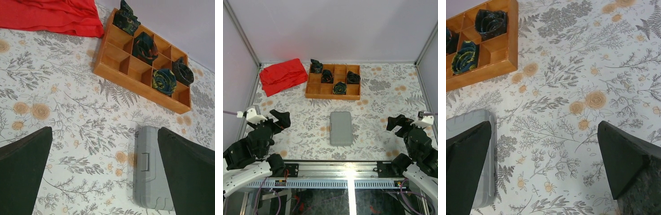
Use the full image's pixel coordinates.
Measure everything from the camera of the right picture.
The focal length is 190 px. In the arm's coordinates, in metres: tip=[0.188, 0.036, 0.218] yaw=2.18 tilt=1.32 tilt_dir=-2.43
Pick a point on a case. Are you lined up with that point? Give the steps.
Case: pixel (466, 120)
Going straight down, the gripper lands at: (589, 160)
Error right in the picture ≈ -0.252 m
Error up in the picture ≈ 0.090 m
Picture right, in the arm's axes = (cos(yaw), sin(yaw)) = (cos(2.18), sin(2.18)) = (-0.572, 0.820)
Picture up, in the arm's axes = (-sin(yaw), cos(yaw)) = (-0.820, -0.572)
Move = error right · picture right + error up · picture up = -0.252 · (-0.572, 0.820) + 0.090 · (-0.820, -0.572) = (0.070, -0.258) m
New position = tip + move = (0.188, 0.036) + (0.070, -0.258) = (0.258, -0.222) m
Distance to move = √(0.070² + (-0.258)²) = 0.267 m
Lined up (within 0.02 m)? 0.267 ≥ 0.02, so no
